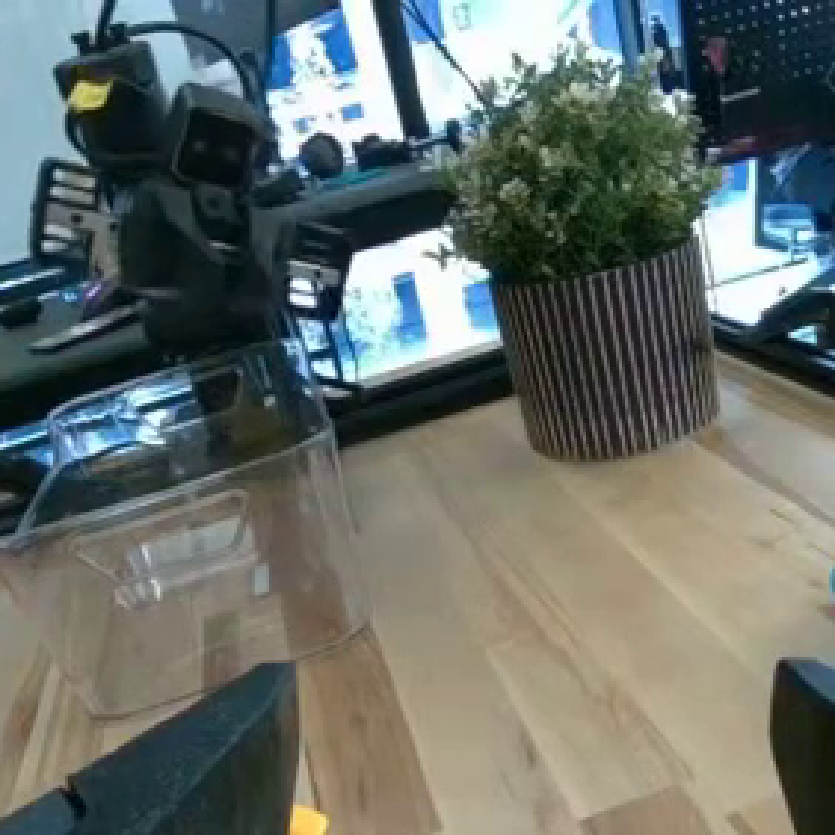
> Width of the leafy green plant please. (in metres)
0.139 m
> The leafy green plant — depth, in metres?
0.524 m
